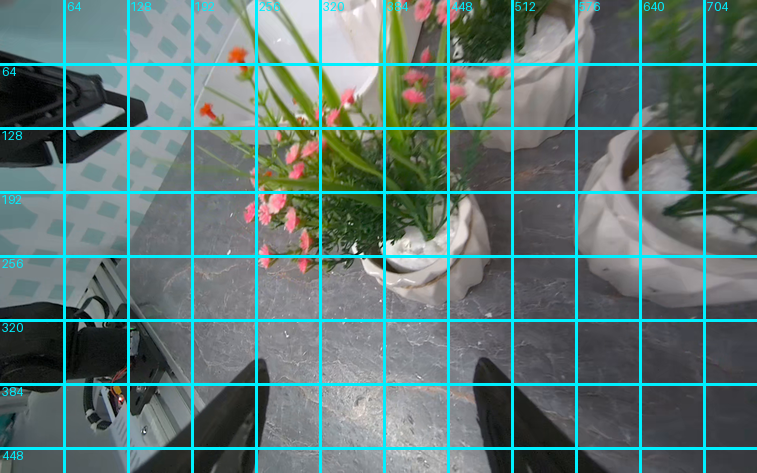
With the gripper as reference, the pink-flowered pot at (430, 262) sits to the right.
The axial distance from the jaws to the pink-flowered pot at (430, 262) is eight centimetres.
